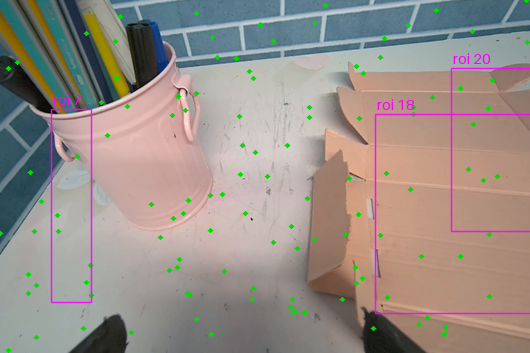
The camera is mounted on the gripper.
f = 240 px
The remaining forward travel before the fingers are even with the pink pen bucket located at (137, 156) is 9 cm.
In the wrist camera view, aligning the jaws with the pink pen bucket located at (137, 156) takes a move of 7 cm left and 3 cm up.
